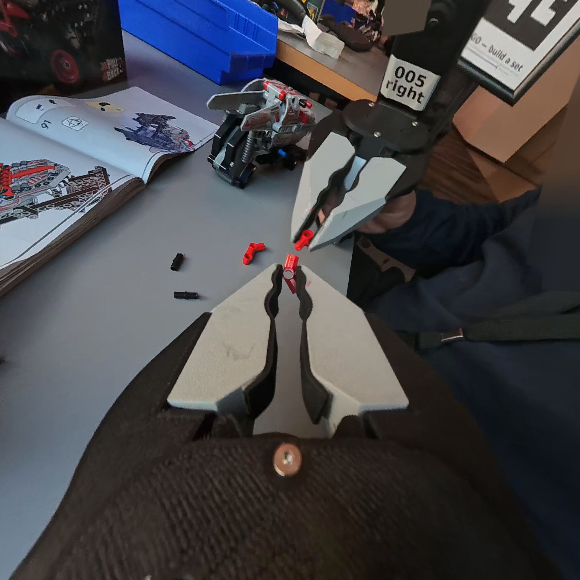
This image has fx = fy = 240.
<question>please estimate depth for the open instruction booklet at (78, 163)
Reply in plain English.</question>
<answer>Roughly 20.1 centimetres from the viewpoint.</answer>
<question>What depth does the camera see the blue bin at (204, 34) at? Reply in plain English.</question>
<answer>40.5 centimetres or so.</answer>
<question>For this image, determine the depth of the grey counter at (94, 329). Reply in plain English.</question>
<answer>Close to 15.0 centimetres.</answer>
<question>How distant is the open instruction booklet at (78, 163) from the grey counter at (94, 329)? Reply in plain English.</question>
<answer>14.9 centimetres</answer>
